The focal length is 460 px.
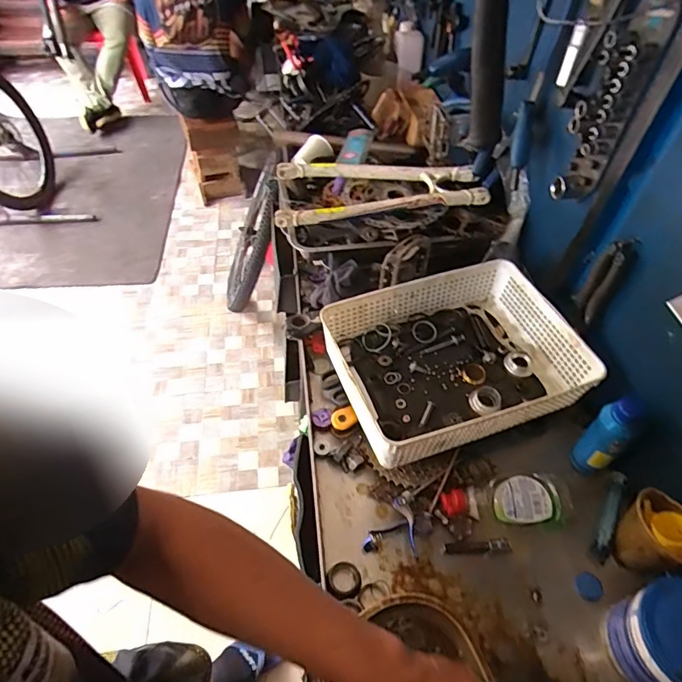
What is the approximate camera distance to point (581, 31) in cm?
60.1

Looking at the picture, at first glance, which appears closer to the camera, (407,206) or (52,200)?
(407,206)

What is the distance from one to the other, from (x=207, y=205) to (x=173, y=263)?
47.6 cm

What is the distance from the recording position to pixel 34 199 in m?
2.327

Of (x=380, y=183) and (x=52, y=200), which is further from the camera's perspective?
(x=52, y=200)

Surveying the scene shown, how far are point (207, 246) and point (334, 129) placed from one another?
119.3cm

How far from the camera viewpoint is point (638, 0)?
532mm

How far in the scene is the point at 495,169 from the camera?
2.731ft

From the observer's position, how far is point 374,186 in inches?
34.66

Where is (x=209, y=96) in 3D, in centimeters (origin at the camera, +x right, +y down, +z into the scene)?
(-59.6, -110.2, 205.9)

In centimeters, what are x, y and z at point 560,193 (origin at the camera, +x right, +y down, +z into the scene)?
(32.6, -21.9, 67.7)

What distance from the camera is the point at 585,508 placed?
633 millimetres

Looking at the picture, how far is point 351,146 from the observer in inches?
36.72

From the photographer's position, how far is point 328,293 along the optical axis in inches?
30.20

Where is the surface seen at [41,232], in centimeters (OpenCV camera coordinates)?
(-142.3, -51.8, 216.9)

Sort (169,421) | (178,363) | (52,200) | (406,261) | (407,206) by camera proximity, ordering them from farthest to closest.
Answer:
(52,200), (178,363), (169,421), (407,206), (406,261)

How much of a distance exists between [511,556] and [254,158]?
8.217 ft

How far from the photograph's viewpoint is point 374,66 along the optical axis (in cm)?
125.7

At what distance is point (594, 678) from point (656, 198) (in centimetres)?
55.0

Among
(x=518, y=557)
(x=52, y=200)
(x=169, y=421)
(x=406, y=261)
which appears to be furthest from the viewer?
(x=52, y=200)

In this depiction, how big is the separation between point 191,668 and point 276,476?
996 millimetres

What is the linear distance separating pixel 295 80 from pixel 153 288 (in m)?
1.112

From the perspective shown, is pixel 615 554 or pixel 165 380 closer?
pixel 615 554
